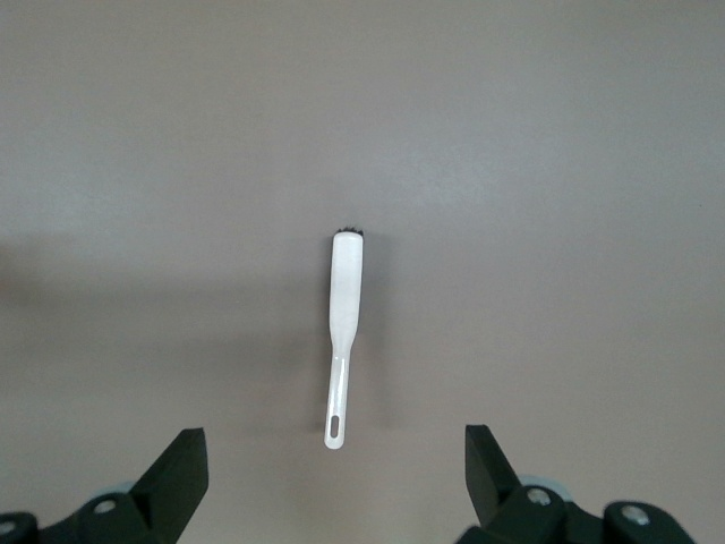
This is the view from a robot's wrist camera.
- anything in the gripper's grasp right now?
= No, nothing
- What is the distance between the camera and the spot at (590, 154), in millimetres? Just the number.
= 586
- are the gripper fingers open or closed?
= Open
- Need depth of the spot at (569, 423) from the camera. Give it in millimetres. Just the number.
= 629
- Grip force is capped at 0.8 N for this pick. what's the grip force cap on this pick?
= 0.8 N
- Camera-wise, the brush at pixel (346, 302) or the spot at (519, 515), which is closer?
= spot at (519, 515)
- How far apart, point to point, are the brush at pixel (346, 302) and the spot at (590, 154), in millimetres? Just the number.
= 383
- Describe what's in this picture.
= A white-handled brush with dark bristles lies on a plain grey-beige surface, with two black gripper fingers showing at the bottom corners.
